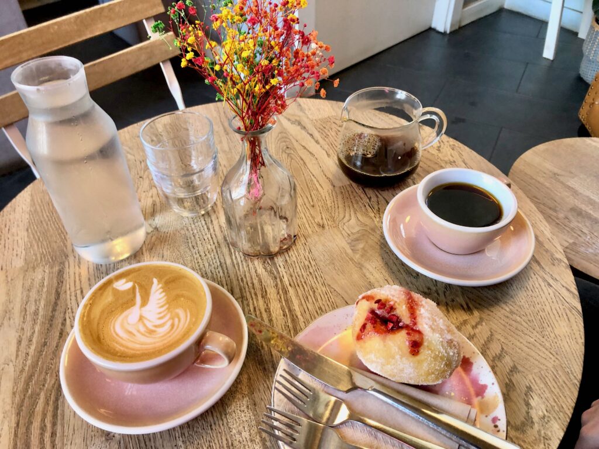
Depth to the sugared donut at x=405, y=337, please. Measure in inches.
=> It's about 20.4 in away.
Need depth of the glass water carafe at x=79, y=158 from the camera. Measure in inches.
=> Estimated at 23.2 in.
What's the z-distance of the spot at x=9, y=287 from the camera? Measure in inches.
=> Maybe 24.5 in.
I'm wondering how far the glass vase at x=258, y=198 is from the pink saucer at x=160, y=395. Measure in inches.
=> ~8.6 in
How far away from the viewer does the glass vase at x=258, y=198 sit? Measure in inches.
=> Roughly 25.3 in from the viewpoint.
